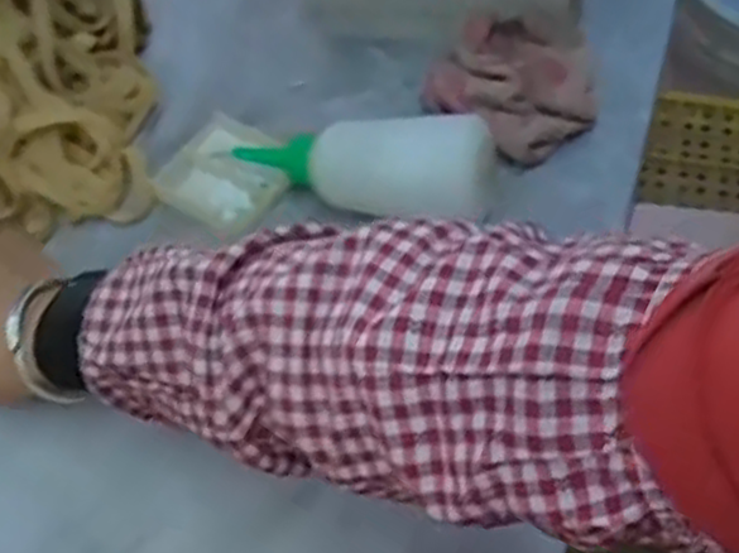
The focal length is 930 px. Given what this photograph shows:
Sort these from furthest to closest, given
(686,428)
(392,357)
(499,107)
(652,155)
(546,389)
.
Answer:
(652,155) → (499,107) → (392,357) → (546,389) → (686,428)

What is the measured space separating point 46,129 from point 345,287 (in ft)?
1.066

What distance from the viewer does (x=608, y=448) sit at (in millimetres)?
247

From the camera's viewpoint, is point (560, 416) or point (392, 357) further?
point (392, 357)

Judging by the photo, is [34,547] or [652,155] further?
[652,155]

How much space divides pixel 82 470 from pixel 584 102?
36.5cm

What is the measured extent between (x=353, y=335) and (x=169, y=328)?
109 mm

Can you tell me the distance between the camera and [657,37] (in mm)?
621

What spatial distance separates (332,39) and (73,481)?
340 millimetres

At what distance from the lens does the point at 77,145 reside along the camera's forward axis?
1.974 ft

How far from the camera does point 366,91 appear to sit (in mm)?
630

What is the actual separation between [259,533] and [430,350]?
0.215 meters

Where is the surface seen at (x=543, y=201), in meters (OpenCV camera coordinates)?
(0.107, -0.046, 0.564)

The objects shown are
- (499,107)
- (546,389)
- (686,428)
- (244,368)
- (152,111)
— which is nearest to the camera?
(686,428)

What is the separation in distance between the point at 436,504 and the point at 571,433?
0.206ft

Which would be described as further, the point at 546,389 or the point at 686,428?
the point at 546,389

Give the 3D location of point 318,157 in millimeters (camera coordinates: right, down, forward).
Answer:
(-29, -69, 549)

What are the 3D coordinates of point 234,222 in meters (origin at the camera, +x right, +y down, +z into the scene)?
(-0.080, -0.032, 0.568)

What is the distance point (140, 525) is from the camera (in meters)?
0.466

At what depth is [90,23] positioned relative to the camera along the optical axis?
634mm

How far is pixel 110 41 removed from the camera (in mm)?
636

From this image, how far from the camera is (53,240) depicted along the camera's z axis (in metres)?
0.585

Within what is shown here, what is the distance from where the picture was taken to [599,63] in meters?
0.593
